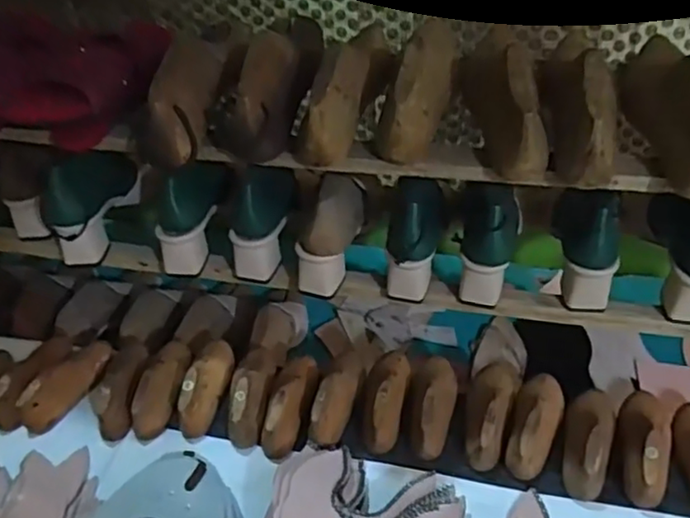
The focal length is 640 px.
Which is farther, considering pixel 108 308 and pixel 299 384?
pixel 108 308

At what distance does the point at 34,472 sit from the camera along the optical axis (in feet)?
2.34

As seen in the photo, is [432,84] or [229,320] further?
[229,320]

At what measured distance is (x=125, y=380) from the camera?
30.44 inches

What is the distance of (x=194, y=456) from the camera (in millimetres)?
649

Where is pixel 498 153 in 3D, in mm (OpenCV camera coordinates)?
(142, -97, 585)

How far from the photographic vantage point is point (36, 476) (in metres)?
0.71

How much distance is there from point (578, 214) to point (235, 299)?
585mm

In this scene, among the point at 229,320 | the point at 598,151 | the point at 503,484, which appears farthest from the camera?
the point at 229,320

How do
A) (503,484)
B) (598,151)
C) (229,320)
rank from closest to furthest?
1. (598,151)
2. (503,484)
3. (229,320)

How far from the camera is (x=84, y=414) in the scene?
2.572 ft

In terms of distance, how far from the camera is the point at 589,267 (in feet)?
2.21

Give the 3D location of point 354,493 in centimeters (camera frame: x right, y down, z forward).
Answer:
(1.0, 24.3, 65.9)

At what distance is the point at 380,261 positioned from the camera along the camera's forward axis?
29.35 inches

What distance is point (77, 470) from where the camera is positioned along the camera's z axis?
73.6cm

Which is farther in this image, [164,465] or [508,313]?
[508,313]

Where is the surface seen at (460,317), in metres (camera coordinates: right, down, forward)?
(0.187, 0.095, 1.028)

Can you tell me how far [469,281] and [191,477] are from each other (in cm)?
35.8

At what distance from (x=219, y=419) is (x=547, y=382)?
1.292 feet

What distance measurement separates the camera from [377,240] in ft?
2.65

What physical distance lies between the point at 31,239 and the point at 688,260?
2.683ft

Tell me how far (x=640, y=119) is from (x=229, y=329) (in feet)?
2.14

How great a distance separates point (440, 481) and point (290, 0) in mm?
659
